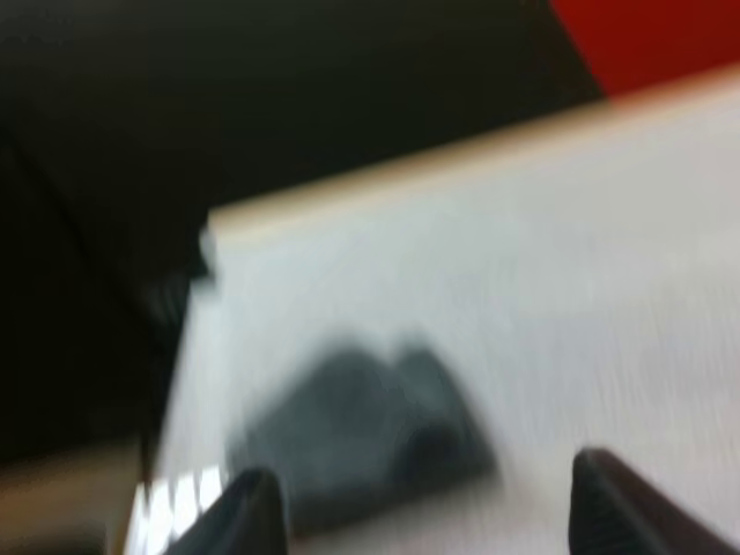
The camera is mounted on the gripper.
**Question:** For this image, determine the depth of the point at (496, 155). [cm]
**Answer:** 72.3 cm

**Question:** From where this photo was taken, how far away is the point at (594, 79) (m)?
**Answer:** 1.075 m

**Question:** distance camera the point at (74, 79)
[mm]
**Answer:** 1266 mm

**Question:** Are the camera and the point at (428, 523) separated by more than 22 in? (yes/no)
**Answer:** no

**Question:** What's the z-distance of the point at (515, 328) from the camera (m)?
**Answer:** 0.534 m

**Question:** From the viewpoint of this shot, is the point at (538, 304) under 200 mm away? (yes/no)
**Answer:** no

